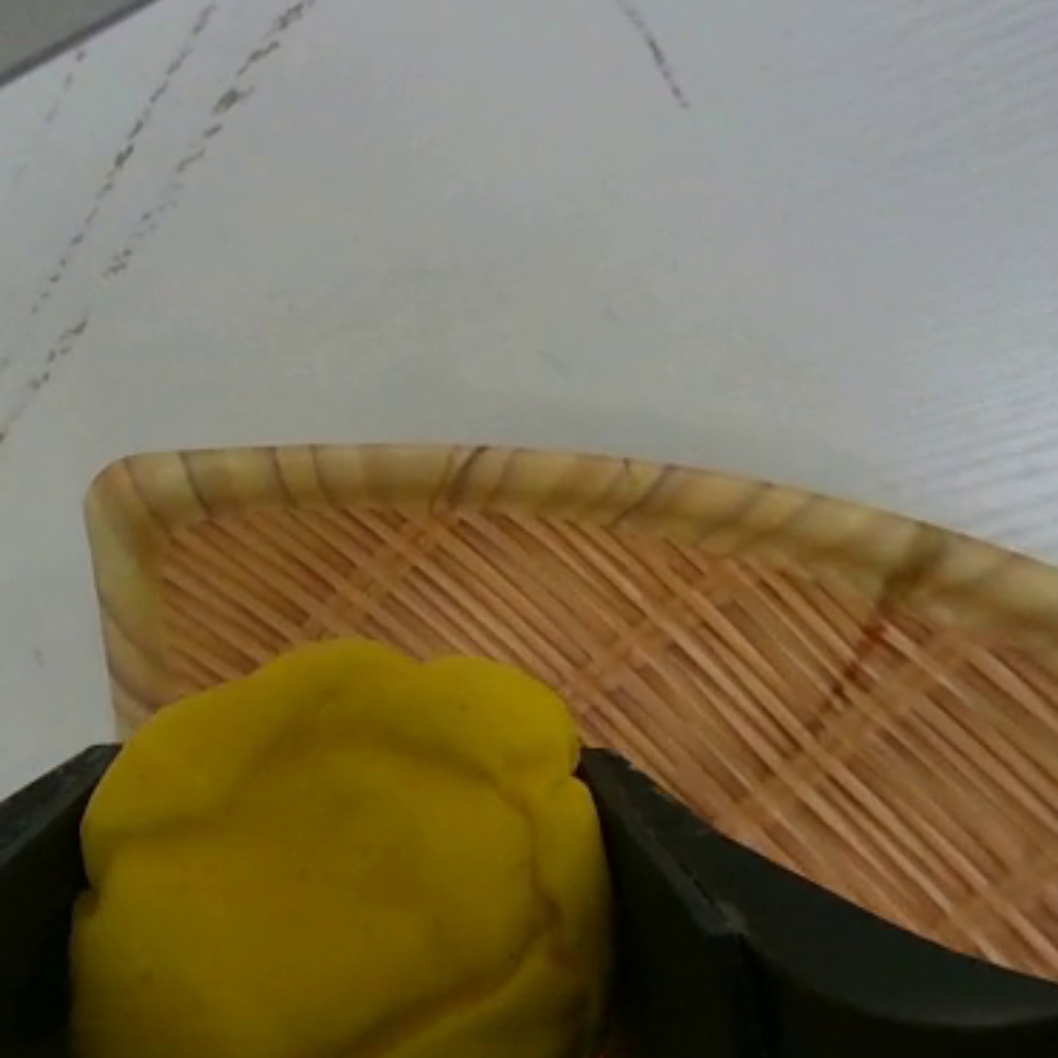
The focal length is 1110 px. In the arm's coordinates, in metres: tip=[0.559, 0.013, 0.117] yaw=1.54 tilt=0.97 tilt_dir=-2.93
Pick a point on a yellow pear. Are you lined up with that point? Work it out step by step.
Yellow pear: at (339, 891)
Where the gripper would land if it went straight down: (350, 773)
Offset right in the image ≈ 0.015 m
Offset up in the image ≈ -0.008 m
Image right, in the arm's axes = (cos(yaw), sin(yaw)) = (cos(1.54), sin(1.54)) = (0.031, 1.000)
Image up, in the arm's axes = (-sin(yaw), cos(yaw)) = (-1.000, 0.031)
Move = offset right × image right + offset up × image up = 0.015 × (0.031, 1.000) + (-0.008) × (-1.000, 0.031) = (0.008, 0.015) m
Goal = tip + move = (0.559, 0.013) + (0.008, 0.015) = (0.567, 0.028) m
Length of the move = √(0.008² + 0.015²) = 0.017 m
Lined up (within 0.02 m)? 0.017 < 0.02, so yes
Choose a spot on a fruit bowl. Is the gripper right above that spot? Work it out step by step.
Fruit bowl: at (863, 692)
Where the gripper would land if it went straight down: (350, 773)
Offset right in the image ≈ 0.069 m
Offset up in the image ≈ 0.011 m
Image right, in the arm's axes = (cos(yaw), sin(yaw)) = (cos(1.54), sin(1.54)) = (0.031, 1.000)
Image up, in the arm's axes = (-sin(yaw), cos(yaw)) = (-1.000, 0.031)
Move = offset right × image right + offset up × image up = 0.069 × (0.031, 1.000) + 0.011 × (-1.000, 0.031) = (-0.009, 0.069) m
Goal = tip + move = (0.559, 0.013) + (-0.009, 0.069) = (0.550, 0.082) m
Length of the move = √((-0.009)² + 0.069²) = 0.070 m
Lined up (within 0.02 m)? 0.070 ≥ 0.02, so no
